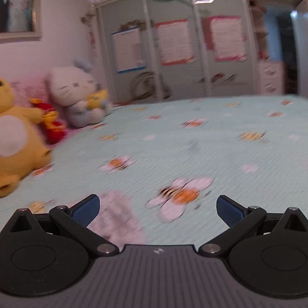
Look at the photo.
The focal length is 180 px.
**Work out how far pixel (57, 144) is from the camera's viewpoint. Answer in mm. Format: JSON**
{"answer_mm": 1082}

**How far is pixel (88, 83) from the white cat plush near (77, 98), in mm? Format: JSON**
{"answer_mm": 192}

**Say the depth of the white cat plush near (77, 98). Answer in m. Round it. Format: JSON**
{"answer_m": 1.23}

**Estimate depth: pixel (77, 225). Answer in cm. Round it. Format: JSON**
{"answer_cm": 7}

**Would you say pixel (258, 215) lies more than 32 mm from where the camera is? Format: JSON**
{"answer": true}

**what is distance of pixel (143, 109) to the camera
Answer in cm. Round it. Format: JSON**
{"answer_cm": 145}

